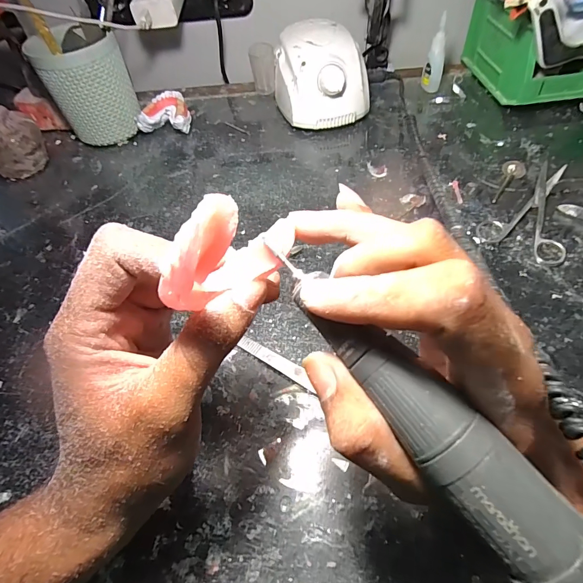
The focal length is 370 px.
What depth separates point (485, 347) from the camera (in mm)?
102

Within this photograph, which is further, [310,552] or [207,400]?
[207,400]

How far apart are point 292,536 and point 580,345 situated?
0.24 m

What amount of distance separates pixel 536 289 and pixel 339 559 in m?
0.25

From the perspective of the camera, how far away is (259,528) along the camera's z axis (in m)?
0.22

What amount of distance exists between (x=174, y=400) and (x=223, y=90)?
52.7 centimetres

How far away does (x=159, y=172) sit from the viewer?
432mm

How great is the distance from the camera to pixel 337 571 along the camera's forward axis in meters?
0.20

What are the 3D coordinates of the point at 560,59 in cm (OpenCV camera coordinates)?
(28.8, -24.8, 39.4)

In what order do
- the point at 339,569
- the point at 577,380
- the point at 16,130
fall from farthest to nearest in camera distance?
the point at 16,130 > the point at 577,380 > the point at 339,569

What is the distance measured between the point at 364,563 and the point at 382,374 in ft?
0.50

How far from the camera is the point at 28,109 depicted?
0.47 m

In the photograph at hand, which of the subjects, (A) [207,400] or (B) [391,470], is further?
(A) [207,400]

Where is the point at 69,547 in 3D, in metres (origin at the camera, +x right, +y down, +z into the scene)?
(-0.092, 0.106, 0.153)

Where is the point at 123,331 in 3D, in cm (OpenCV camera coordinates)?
(-7.2, 1.7, 15.8)

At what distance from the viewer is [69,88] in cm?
39.9

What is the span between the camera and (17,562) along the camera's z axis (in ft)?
0.49

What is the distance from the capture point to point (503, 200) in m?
0.36

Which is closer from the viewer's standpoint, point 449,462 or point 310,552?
point 449,462

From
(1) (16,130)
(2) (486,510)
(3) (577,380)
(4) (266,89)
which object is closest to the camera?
(2) (486,510)

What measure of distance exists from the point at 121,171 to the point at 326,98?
258mm

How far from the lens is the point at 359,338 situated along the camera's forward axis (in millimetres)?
126

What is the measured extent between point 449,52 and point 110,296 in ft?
2.06
